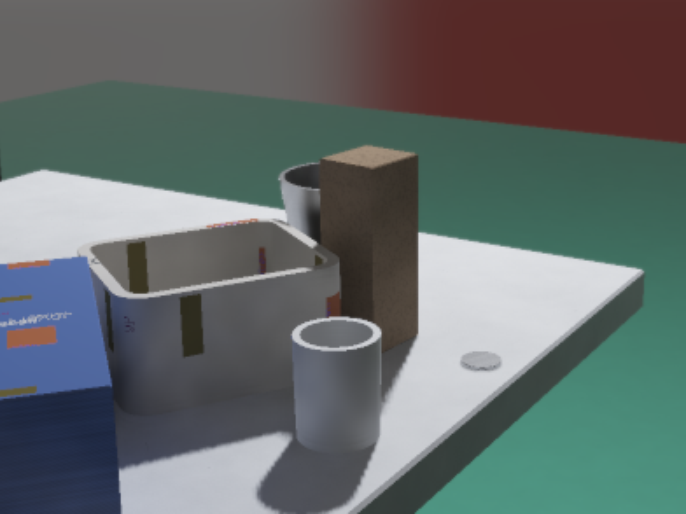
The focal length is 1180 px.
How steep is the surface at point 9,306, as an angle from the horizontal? 0 degrees.
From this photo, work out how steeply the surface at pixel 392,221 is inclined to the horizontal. 90 degrees.
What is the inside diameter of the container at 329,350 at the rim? 3.6cm.
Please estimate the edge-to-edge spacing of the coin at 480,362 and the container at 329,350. 8.6cm.
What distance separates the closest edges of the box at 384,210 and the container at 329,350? 7.5cm.
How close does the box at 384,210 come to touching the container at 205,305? 0.4cm.
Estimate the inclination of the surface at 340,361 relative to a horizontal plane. 90 degrees.
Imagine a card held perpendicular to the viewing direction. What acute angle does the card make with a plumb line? 18 degrees.
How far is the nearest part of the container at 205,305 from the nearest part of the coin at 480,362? 6.9cm.
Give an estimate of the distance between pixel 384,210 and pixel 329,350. 13.3cm.
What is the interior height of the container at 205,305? 5.9cm.
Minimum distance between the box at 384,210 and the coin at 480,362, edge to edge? 4.2cm.
